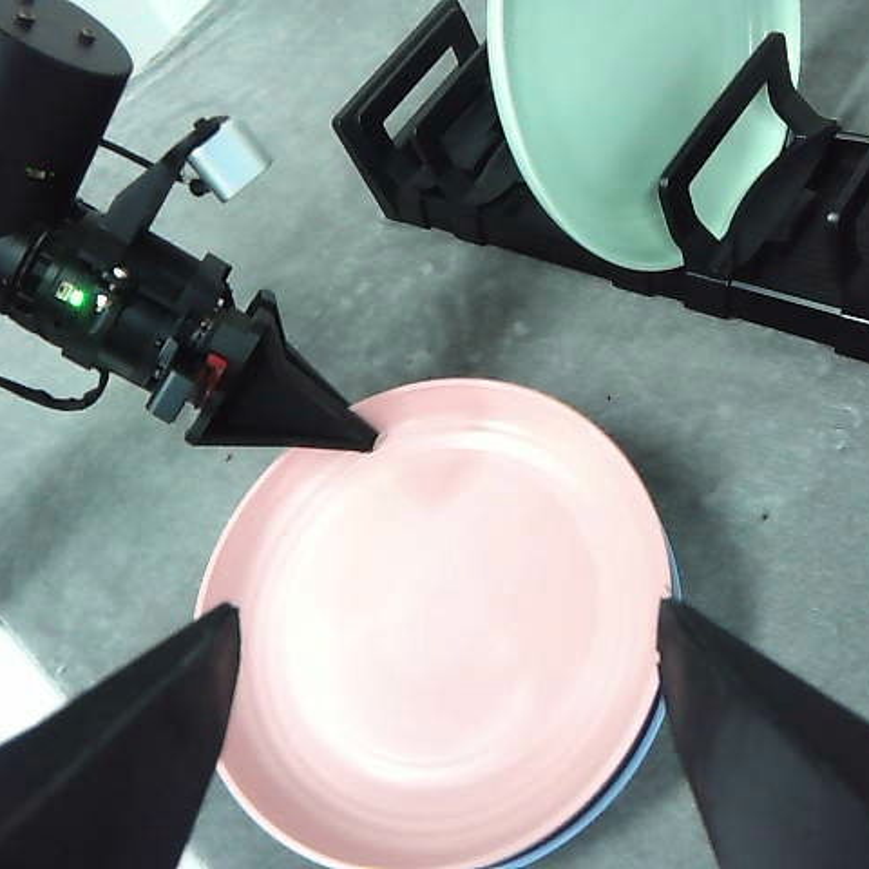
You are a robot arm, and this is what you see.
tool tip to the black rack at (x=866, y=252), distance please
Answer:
It measures 0.320 m.
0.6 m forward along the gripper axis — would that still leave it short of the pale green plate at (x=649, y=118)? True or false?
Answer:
False
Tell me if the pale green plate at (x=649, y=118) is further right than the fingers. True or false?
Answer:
True
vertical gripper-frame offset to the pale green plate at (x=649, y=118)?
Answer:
Offset is 0.070 m up.
